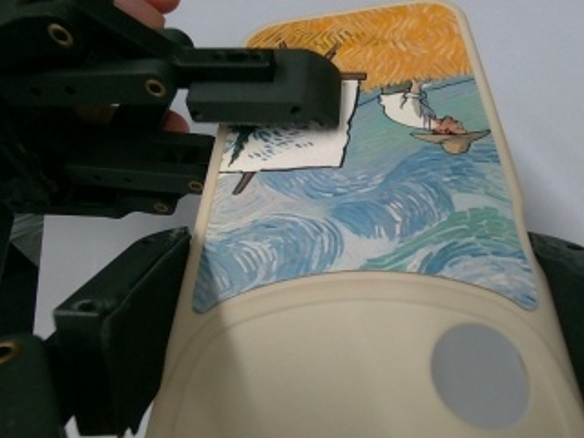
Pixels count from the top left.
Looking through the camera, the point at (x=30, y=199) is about 14.3 cm away.
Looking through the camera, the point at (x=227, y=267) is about 8.6 cm away.
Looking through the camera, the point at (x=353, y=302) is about 7.7 cm away.
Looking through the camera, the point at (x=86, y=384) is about 6.2 cm away.
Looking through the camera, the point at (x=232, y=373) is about 7.5 cm away.
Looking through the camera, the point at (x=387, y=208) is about 8.6 cm away.
